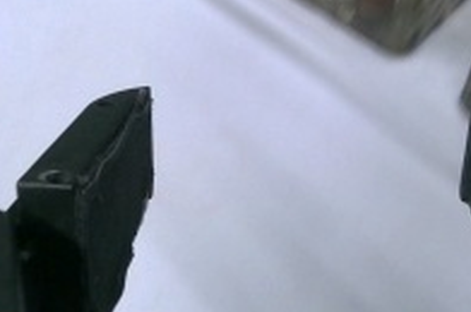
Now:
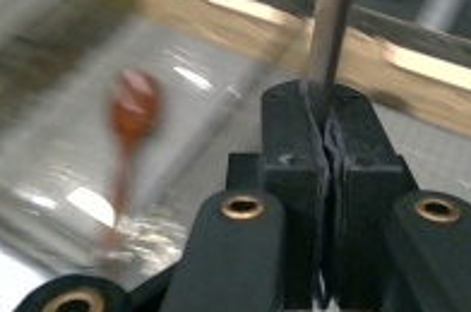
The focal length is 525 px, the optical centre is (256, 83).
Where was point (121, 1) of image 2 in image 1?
out of view
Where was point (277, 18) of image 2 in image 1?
out of view
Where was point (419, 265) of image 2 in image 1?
on the gripper
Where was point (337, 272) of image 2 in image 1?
on the gripper
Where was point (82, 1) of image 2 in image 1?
out of view
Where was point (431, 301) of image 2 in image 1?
on the gripper
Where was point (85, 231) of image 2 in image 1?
out of view
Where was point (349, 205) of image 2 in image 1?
on the gripper
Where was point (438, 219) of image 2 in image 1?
on the gripper
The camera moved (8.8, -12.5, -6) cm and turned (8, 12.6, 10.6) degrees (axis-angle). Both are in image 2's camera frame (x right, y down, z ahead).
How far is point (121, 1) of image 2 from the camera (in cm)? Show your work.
In image 1: out of view, so can't triangulate
Depth: about 51.9 cm
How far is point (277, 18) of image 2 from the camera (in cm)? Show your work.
In image 1: out of view, so can't triangulate
Depth: about 44.2 cm
